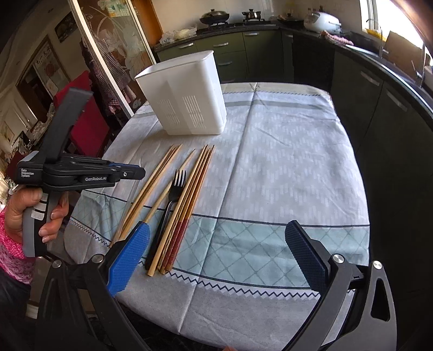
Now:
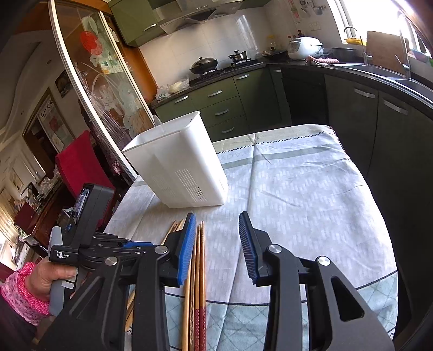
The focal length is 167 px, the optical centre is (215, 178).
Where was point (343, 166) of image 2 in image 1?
[331, 125]
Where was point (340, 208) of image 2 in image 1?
[323, 155]
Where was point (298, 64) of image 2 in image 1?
[312, 35]
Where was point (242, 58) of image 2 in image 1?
[255, 17]
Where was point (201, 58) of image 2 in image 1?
[212, 10]
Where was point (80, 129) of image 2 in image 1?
[79, 71]
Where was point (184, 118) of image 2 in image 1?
[198, 54]
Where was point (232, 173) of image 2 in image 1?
[231, 110]
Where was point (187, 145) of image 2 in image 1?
[199, 74]
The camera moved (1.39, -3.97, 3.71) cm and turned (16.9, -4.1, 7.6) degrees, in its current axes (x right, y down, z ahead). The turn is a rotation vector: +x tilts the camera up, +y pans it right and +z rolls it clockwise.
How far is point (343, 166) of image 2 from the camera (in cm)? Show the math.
In image 1: (331, 125)
Lens distortion: too large to triangulate
Depth ≈ 24.2 cm
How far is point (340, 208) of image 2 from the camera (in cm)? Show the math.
In image 1: (323, 155)
Lens distortion: too large to triangulate
Depth ≈ 19.5 cm
